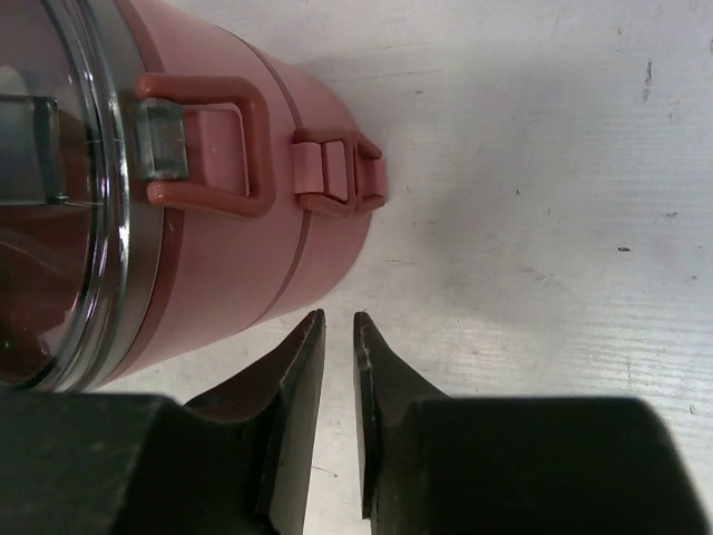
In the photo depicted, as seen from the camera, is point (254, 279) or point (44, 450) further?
point (254, 279)

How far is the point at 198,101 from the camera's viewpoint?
113mm

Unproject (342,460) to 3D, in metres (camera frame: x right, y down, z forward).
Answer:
(-0.009, 0.113, 0.263)

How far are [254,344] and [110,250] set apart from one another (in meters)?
0.182

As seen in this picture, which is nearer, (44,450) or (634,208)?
(44,450)

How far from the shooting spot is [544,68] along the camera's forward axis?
19.2 cm

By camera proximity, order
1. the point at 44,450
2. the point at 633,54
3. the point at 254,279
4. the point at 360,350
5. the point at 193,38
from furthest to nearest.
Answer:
1. the point at 633,54
2. the point at 254,279
3. the point at 193,38
4. the point at 360,350
5. the point at 44,450

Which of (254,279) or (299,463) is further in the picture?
(254,279)

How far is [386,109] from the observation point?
8.85 inches

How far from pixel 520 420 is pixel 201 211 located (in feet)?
0.351

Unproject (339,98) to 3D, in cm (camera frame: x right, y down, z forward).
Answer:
(-0.9, -9.3, 23.1)

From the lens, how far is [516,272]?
8.19 inches

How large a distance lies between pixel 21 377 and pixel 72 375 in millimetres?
20

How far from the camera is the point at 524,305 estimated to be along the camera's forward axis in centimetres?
20.8

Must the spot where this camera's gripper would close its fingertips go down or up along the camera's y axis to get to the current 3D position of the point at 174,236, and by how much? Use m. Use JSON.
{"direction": "up", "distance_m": 0.026}

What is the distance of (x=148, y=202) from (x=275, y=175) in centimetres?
5.0

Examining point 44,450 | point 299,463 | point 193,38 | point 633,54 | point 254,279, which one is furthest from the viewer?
point 633,54

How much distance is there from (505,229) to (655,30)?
97 millimetres

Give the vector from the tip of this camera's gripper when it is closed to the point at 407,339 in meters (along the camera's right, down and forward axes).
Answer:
(0.033, 0.019, 0.086)

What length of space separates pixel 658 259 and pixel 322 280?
0.149m

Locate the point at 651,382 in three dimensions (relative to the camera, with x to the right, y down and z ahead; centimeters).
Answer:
(12.9, 4.8, 19.0)

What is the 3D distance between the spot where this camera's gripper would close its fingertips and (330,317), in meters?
0.106

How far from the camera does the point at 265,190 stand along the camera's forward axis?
13.0cm

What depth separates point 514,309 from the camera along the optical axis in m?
0.210

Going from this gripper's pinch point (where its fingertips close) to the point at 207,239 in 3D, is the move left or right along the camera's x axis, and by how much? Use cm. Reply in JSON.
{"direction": "left", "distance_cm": 3.7}

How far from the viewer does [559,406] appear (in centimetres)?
3.5

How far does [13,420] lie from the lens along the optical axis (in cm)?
3.3
